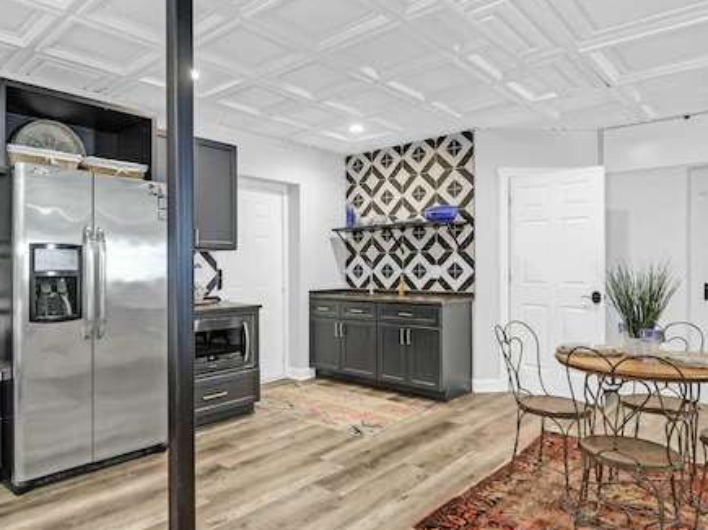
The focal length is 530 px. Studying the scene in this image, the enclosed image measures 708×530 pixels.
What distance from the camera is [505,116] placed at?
5.02 metres

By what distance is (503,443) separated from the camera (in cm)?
383

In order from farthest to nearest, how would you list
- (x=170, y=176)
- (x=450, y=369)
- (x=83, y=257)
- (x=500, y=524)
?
(x=450, y=369)
(x=83, y=257)
(x=500, y=524)
(x=170, y=176)

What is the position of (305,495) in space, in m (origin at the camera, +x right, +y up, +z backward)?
(-0.28, -1.29, -2.91)

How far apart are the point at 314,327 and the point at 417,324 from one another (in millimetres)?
1336

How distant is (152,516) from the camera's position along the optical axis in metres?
2.62

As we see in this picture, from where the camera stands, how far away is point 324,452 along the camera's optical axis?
141 inches

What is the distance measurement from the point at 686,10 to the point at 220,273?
408 cm

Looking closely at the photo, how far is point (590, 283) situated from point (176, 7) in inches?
169

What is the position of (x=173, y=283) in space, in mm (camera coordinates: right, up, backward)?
(-715, -74, -2039)

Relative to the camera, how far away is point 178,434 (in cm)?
201

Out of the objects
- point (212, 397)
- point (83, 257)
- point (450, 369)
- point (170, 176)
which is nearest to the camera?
point (170, 176)

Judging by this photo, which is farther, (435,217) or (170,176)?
(435,217)

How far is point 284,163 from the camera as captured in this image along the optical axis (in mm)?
5748

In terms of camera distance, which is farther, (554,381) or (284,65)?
(554,381)

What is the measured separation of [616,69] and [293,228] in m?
3.41

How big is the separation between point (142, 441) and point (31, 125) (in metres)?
2.23

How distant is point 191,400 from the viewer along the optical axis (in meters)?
2.04

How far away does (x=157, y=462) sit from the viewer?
11.0 ft

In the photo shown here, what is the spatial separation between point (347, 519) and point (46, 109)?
3.22 metres

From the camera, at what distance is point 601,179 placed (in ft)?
16.6

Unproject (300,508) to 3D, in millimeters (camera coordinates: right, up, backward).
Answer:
(-288, -1287, -2748)
